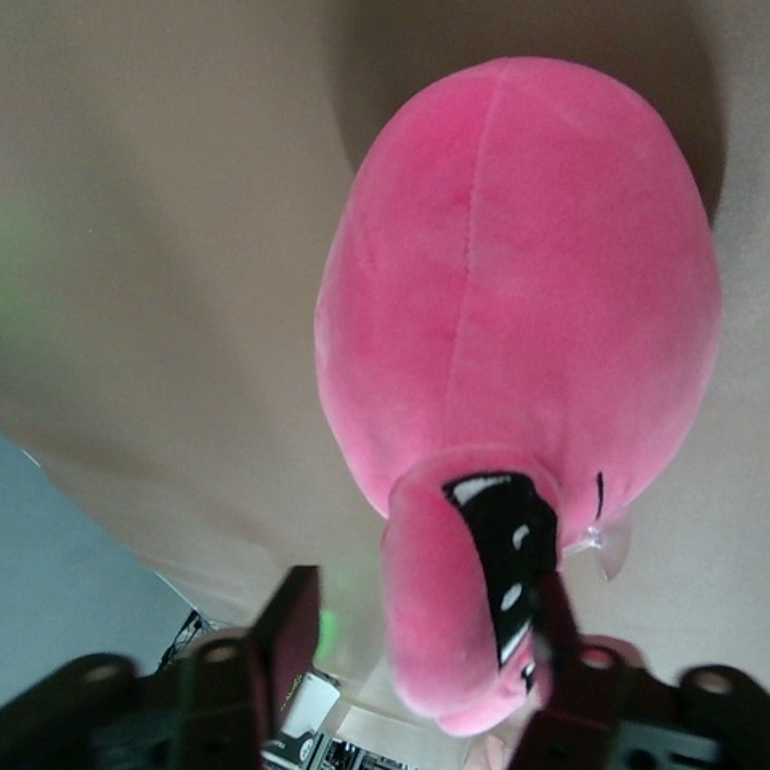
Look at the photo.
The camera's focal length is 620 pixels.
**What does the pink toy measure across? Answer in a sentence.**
I'd estimate 12.0 cm.

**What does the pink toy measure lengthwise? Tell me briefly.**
Approximately 17.1 cm.

